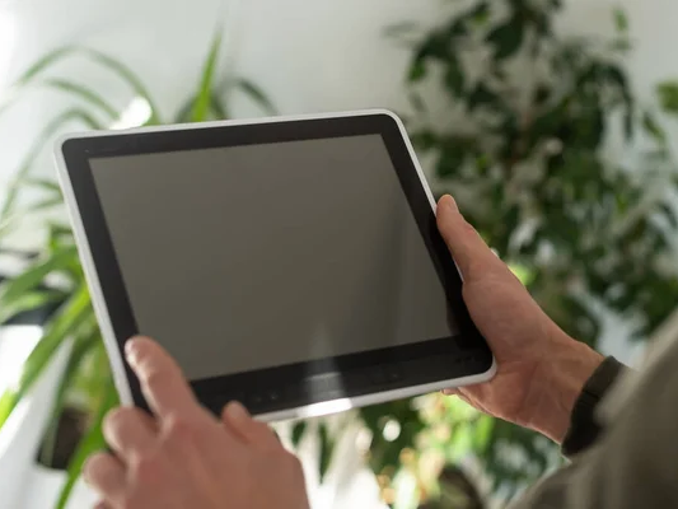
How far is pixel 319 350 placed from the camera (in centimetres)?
59

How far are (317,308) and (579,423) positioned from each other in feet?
0.90

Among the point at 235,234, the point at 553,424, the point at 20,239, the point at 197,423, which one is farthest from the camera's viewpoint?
the point at 20,239

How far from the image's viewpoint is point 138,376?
1.64 feet

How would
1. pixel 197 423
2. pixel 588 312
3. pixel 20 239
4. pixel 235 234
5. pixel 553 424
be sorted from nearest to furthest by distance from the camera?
pixel 197 423 → pixel 235 234 → pixel 553 424 → pixel 20 239 → pixel 588 312

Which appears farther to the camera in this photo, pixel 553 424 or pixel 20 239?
pixel 20 239

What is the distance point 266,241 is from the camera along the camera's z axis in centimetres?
62

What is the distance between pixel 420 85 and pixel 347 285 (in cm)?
79

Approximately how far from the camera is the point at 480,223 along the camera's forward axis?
1262mm

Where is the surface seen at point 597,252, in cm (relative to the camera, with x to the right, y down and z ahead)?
(47, 0, 127)

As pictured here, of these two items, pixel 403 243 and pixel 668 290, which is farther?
pixel 668 290

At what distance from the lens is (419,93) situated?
133cm

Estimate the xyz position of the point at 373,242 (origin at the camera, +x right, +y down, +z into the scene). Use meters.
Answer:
(0.03, -0.01, 0.66)

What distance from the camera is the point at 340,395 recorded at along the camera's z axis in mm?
578

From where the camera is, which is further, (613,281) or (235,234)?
(613,281)

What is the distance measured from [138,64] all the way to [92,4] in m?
0.11

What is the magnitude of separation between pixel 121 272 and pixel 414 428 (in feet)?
2.27

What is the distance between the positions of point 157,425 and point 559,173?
944 mm

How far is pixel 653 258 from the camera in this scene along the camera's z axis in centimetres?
138

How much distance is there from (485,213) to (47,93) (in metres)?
0.80

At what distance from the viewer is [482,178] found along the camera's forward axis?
4.25ft

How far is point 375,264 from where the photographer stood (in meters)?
0.65

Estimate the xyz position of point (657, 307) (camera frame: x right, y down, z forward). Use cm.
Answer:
(58, 10, 128)
